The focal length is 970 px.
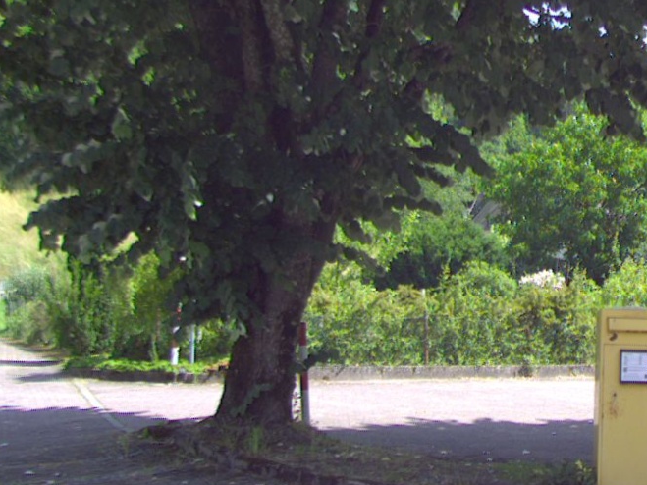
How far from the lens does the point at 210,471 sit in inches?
306

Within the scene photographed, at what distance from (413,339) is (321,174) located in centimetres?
1013

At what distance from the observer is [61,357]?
1940cm

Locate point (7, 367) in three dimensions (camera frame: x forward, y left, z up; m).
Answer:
(17.72, 5.22, -2.08)

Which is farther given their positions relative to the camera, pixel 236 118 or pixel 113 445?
pixel 113 445

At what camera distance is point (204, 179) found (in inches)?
305

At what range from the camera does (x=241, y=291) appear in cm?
845

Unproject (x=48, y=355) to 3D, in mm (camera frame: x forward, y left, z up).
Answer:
(21220, 5469, -2278)

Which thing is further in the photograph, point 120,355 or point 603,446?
point 120,355

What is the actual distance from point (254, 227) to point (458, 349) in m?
10.7

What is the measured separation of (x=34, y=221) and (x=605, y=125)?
16.4 feet

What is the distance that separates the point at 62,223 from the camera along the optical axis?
869cm

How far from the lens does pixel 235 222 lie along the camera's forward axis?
7.78 metres

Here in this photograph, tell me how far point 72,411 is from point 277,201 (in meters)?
4.83

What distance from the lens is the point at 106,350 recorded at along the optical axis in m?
18.7

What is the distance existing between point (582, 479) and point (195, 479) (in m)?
2.93

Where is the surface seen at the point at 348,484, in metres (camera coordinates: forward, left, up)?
(6.98, -0.18, -1.67)

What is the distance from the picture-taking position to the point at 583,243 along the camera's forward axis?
47438 millimetres

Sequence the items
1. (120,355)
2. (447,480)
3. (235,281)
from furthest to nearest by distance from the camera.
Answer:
(120,355) > (235,281) > (447,480)

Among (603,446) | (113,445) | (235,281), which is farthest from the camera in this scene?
(113,445)

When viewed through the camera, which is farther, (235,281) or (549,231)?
(549,231)

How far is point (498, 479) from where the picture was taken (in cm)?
675

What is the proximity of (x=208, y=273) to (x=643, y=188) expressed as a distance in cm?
4080
